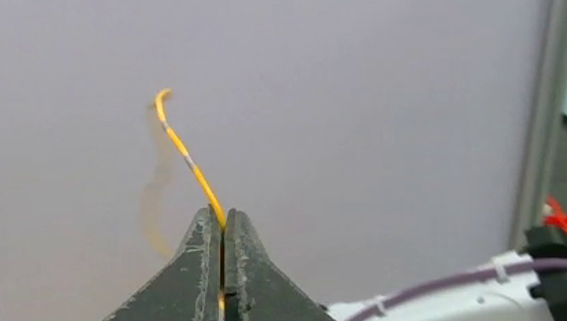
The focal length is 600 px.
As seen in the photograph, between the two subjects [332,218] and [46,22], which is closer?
[46,22]

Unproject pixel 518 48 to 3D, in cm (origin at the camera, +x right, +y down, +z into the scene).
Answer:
(28.5, -13.7, 75.5)

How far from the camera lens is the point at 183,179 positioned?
71.9 cm

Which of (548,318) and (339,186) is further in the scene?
(339,186)

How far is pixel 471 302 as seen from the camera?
44.9 centimetres

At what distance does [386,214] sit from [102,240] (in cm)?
37.2

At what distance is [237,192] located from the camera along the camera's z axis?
2.439 feet

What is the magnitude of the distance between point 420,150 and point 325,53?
0.189 meters

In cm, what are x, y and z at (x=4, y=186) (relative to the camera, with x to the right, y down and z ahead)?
(-32.5, 3.1, 66.5)

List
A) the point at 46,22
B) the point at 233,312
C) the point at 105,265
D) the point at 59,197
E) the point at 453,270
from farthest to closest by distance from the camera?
the point at 453,270, the point at 105,265, the point at 59,197, the point at 46,22, the point at 233,312

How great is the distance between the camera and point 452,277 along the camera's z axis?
0.474 m

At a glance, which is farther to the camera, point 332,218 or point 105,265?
point 332,218

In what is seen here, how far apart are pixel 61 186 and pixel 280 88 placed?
283 mm

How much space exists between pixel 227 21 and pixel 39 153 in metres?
0.263

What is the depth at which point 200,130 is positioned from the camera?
0.697m

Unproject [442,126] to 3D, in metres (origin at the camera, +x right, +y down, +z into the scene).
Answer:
(0.199, -0.044, 0.775)

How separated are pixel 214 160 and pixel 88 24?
215 mm

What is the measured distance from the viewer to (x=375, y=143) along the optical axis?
762 millimetres

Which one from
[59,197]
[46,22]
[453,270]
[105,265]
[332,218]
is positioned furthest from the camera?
[453,270]

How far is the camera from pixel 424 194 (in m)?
0.812

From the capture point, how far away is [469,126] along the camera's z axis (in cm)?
78.5

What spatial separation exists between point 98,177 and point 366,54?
1.143ft

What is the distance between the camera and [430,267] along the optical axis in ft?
2.846
